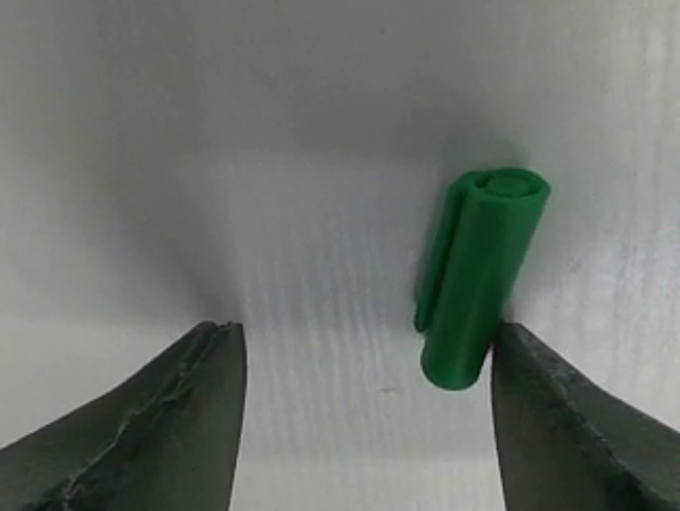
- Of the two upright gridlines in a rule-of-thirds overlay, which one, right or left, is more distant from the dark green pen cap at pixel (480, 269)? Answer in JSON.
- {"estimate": "left"}
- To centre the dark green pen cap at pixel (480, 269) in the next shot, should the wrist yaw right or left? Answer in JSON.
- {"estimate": "right"}
